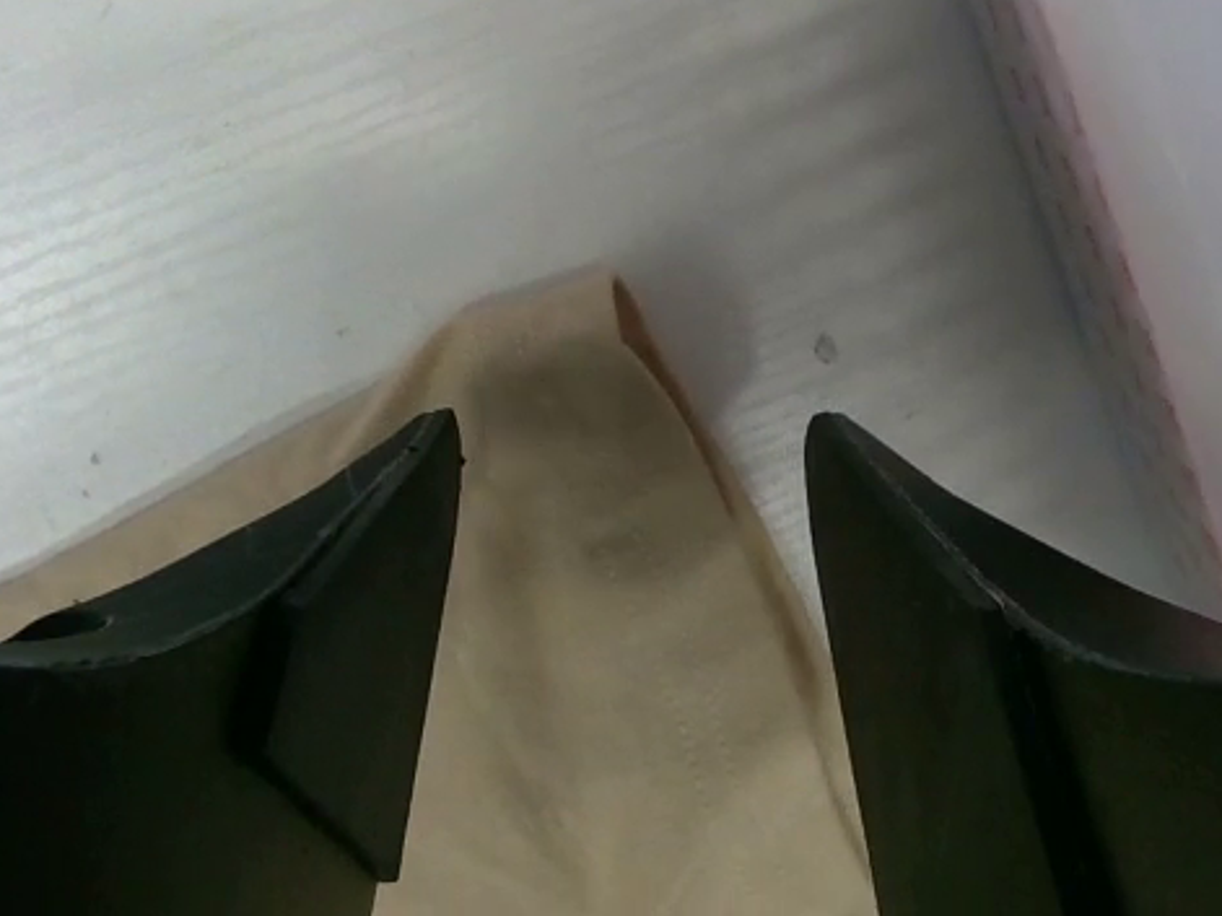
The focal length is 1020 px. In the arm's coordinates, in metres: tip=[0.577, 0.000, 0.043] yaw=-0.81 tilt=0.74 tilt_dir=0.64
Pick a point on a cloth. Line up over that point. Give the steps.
Cloth: pixel (634, 759)
Going straight down, the gripper lands at: (617, 403)
Gap right in the picture ≈ 0.003 m
Gap up in the picture ≈ -0.068 m
Picture right, in the arm's axes = (cos(yaw), sin(yaw)) = (cos(-0.81), sin(-0.81)) = (0.689, -0.724)
Picture up, in the arm's axes = (-sin(yaw), cos(yaw)) = (0.724, 0.689)
Move = gap right × picture right + gap up × picture up = 0.003 × (0.689, -0.724) + (-0.068) × (0.724, 0.689) = (-0.047, -0.049) m
New position = tip + move = (0.577, 0.000) + (-0.047, -0.049) = (0.530, -0.049) m
Length of the move = √((-0.047)² + (-0.049)²) = 0.068 m
Lined up already (within 0.02 m)? 0.068 ≥ 0.02, so no
